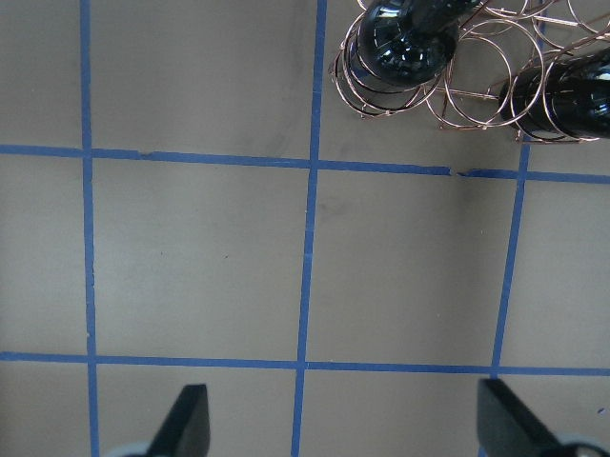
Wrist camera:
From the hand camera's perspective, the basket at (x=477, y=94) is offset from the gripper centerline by 17.3 cm up.
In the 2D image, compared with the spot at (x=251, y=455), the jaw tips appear higher.
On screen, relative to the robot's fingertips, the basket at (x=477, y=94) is higher.
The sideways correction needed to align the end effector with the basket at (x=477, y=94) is 17.0 cm to the right.
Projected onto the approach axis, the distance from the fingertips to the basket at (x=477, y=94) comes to 33.1 cm.
